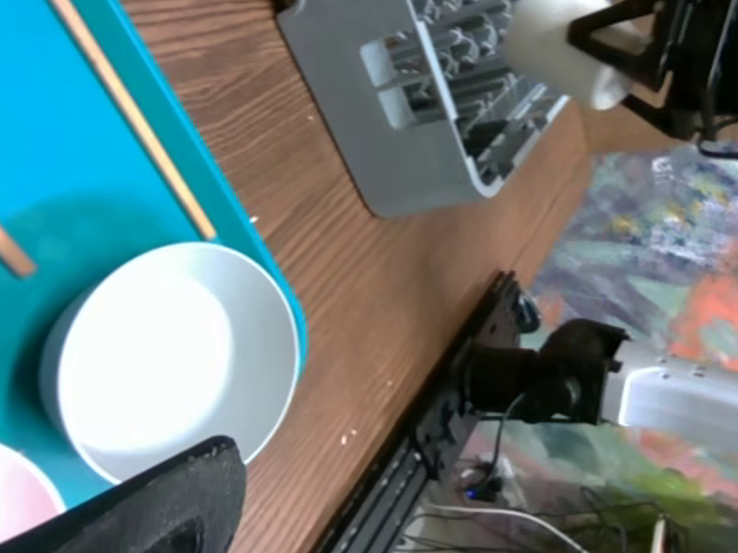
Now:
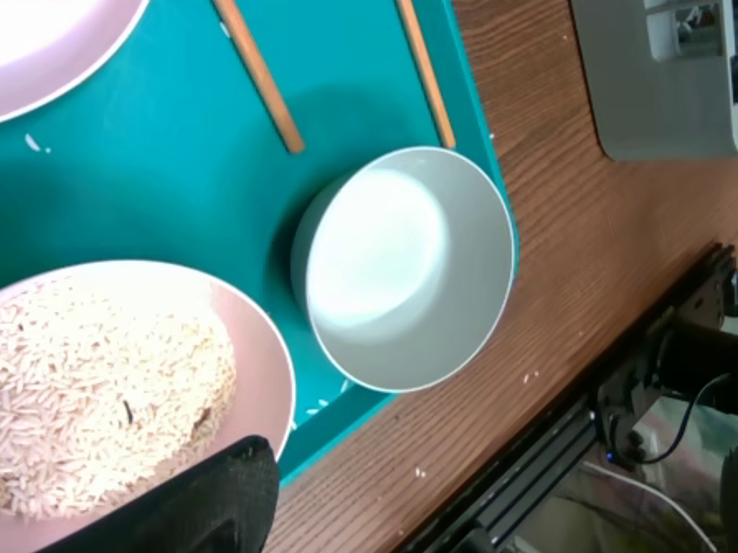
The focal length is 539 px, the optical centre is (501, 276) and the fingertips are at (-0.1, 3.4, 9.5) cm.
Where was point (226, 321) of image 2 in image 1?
out of view
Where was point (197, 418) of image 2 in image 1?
out of view
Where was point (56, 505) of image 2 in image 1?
out of view
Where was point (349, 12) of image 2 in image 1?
[64, 124]
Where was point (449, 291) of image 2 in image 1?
[237, 379]
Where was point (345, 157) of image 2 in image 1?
[91, 268]
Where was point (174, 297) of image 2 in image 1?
out of view
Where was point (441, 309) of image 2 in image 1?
[232, 399]
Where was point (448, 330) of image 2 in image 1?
[243, 415]
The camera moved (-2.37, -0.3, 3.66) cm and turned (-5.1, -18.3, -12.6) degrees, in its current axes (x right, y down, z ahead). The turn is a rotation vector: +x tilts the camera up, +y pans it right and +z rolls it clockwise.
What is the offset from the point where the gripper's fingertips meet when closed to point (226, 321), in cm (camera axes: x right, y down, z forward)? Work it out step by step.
Match in image 1: out of view, so can't triangulate
Depth by eye: about 21.7 cm
Right of the camera = (x - centre x) * depth / focal length = (226 - 501) * 21.7 / 539 = -11.1 cm
Down from the camera = (y - centre y) * depth / focal length = (321 - 276) * 21.7 / 539 = 1.8 cm
Offset = (right, down, depth) - fingertips = (-11.1, 1.8, 21.7) - (-0.1, 3.4, 9.5) = (-11.0, -1.6, 12.2) cm
Would closing now pinch that exact spot? no
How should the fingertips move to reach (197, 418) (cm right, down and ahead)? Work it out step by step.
Match in image 1: out of view, so can't triangulate
Depth by eye: about 23.6 cm
Right of the camera: about -13.5 cm
Down from the camera: about 6.3 cm
Offset = (right, down, depth) - fingertips = (-13.5, 6.3, 23.6) - (-0.1, 3.4, 9.5) = (-13.4, 2.9, 14.1) cm
Would closing now pinch that exact spot? no
